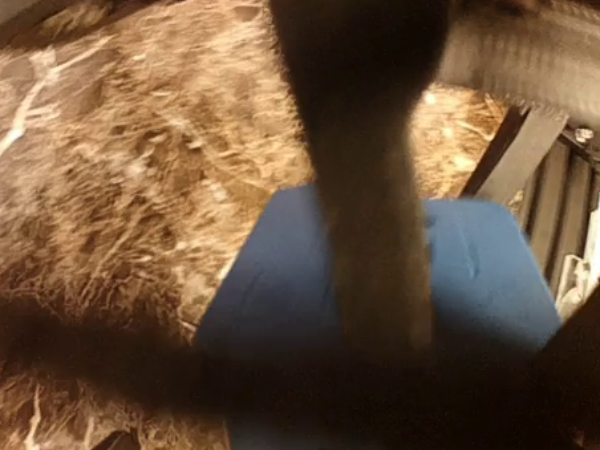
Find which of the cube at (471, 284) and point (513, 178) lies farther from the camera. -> point (513, 178)
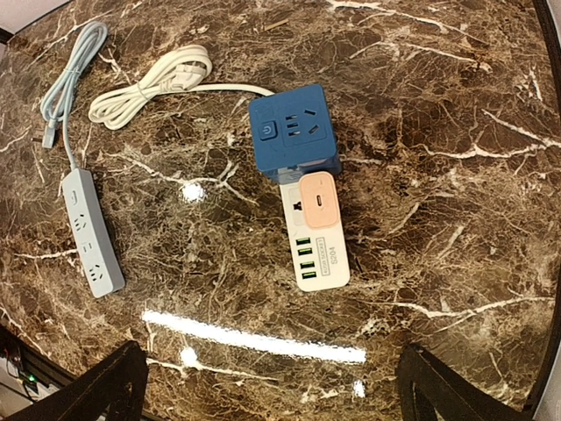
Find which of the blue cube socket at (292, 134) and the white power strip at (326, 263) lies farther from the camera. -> the white power strip
